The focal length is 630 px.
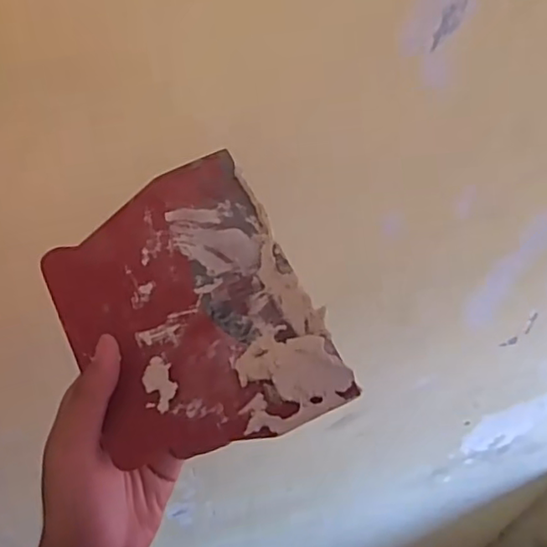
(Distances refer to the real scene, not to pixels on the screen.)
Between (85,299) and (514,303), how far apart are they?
2.001ft

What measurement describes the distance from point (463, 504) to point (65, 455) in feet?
4.560

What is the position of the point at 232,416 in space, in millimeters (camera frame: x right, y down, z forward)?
(-22, 77, 335)

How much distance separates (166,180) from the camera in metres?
0.386

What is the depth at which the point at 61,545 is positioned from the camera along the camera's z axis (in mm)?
326

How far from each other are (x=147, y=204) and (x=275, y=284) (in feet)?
0.310

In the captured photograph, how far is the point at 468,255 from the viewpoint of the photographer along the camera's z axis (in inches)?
28.38

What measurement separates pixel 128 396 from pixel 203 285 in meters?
0.075

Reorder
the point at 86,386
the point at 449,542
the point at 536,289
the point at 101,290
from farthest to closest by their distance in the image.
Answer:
the point at 449,542
the point at 536,289
the point at 101,290
the point at 86,386

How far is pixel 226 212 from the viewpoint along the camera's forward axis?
1.242 ft

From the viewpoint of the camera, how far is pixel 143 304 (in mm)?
356

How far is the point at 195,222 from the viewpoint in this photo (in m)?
0.376

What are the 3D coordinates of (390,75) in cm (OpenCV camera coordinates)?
(8.5, -14.4, 45.8)

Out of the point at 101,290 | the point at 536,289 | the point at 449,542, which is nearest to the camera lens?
the point at 101,290

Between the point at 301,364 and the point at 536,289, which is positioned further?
the point at 536,289

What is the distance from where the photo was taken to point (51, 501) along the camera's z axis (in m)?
0.323

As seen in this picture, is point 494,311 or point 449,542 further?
point 449,542

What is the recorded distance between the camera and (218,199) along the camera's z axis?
381mm

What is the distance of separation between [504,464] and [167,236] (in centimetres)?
121.5

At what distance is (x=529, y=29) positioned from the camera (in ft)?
1.497

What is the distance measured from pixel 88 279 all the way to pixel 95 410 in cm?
7.9

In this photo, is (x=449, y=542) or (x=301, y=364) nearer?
(x=301, y=364)

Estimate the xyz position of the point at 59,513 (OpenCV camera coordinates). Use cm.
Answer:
(-11.2, 12.5, 32.4)
